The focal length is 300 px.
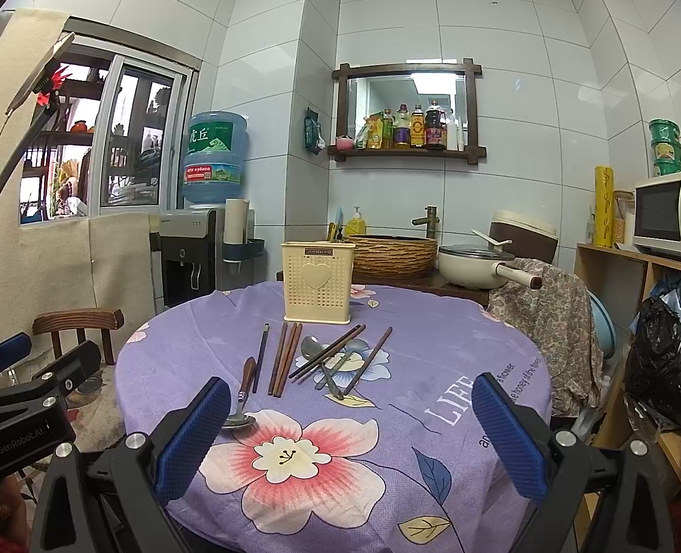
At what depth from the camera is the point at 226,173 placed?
3.556 feet

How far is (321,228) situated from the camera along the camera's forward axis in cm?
150.5

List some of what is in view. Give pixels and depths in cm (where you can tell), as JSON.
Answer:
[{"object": "basket", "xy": [395, 254], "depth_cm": 103.3}, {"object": "cream utensil holder", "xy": [317, 289], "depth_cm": 57.9}, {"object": "round purple table", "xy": [431, 367], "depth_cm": 38.9}, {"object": "microwave", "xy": [671, 218]}, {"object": "wooden-handled spoon", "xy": [243, 399], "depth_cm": 31.1}, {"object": "metal spoon", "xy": [311, 346], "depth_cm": 44.8}]

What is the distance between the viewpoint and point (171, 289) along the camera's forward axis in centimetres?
114.2

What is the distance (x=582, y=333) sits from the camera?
762 millimetres

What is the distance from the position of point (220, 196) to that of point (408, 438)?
1.129 meters

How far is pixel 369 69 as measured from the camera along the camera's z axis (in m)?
1.304

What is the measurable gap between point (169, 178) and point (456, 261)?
1.248 m

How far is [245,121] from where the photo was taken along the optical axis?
1126 mm

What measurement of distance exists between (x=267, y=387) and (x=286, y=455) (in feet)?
0.412

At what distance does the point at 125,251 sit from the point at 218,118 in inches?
25.17

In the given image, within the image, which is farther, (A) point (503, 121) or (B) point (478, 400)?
(A) point (503, 121)

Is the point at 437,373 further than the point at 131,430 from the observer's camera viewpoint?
Yes

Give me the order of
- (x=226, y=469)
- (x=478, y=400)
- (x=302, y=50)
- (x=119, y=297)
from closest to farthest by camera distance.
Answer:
(x=478, y=400) → (x=226, y=469) → (x=119, y=297) → (x=302, y=50)

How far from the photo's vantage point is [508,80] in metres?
1.087

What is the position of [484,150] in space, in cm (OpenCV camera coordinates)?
(64.9, -58.5, 117.9)

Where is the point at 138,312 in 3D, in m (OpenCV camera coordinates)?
(-0.850, 0.138, 1.054)

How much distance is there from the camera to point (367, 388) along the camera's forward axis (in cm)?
34.8
